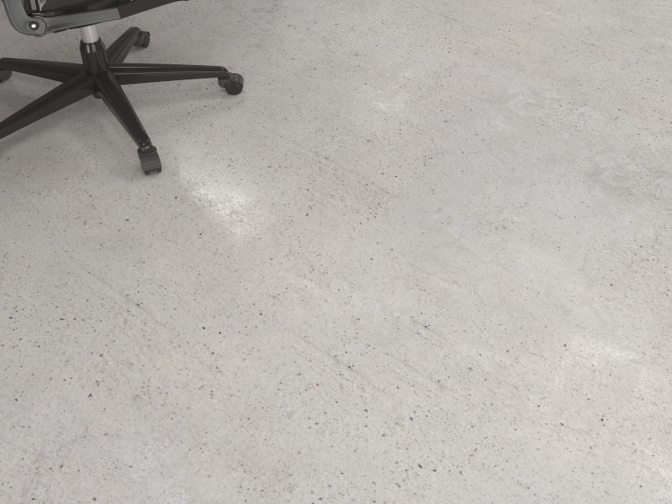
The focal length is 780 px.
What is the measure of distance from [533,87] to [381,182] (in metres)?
0.72

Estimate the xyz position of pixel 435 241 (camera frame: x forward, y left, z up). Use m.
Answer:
(1.92, -0.25, 0.03)

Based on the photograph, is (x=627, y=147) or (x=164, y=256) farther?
(x=627, y=147)

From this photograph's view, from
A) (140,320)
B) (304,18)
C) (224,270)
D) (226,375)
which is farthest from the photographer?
(304,18)

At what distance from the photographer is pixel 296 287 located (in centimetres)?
181

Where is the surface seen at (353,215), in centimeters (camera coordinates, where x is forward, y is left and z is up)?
(200, -4, 9)

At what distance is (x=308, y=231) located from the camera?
6.40 feet

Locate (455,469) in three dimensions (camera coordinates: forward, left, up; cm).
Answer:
(146, -22, -40)

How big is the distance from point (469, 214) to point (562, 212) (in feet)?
0.80

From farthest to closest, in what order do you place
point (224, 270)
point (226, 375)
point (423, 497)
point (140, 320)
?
point (224, 270) → point (140, 320) → point (226, 375) → point (423, 497)

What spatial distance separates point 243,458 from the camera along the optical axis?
1484 millimetres

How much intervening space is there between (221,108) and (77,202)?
21.6 inches

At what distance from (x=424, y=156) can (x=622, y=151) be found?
57 centimetres

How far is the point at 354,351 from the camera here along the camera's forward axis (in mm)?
1669

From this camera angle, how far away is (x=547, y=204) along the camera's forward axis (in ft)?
6.65

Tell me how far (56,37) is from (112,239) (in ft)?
3.65

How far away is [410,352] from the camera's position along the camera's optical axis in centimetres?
167

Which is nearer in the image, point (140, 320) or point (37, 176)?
point (140, 320)

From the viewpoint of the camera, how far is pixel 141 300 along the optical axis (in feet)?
5.85

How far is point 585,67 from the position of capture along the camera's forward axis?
2.56 meters

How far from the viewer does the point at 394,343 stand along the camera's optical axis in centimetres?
168

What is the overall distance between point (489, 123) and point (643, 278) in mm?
714
